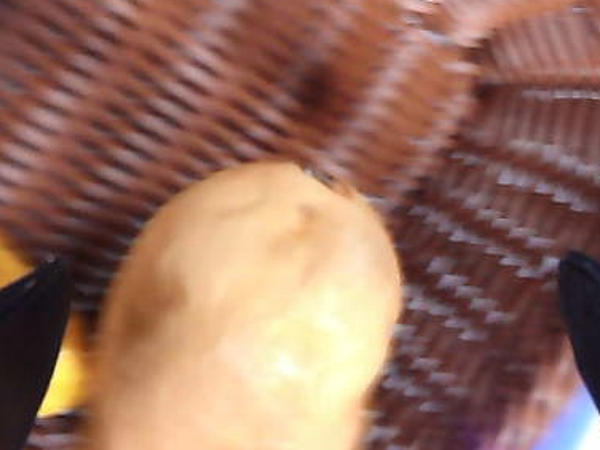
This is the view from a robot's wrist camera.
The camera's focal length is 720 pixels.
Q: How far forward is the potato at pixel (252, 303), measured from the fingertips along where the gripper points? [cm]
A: 1.2 cm along the approach axis.
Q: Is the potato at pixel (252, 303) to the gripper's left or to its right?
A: Confirmed: left.
